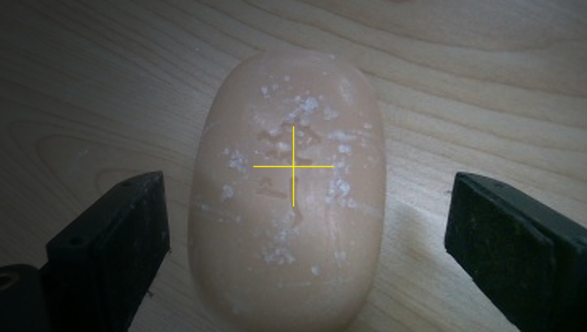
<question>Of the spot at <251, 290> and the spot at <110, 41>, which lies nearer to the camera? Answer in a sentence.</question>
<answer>The spot at <251, 290> is closer.</answer>
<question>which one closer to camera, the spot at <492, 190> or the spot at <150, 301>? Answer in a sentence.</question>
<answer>The spot at <492, 190> is nearer the lens.</answer>
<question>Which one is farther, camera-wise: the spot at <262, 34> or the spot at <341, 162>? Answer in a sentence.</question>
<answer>The spot at <262, 34> lies farther out.</answer>
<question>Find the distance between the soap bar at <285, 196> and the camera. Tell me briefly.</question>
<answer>Close to 94 millimetres.</answer>
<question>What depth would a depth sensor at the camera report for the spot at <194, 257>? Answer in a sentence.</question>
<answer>The camera is 96 millimetres from the spot at <194, 257>.</answer>
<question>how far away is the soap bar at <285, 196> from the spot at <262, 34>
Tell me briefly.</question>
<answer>Looks like 78 millimetres.</answer>
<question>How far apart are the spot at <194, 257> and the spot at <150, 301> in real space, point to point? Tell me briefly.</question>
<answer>About 33 millimetres apart.</answer>
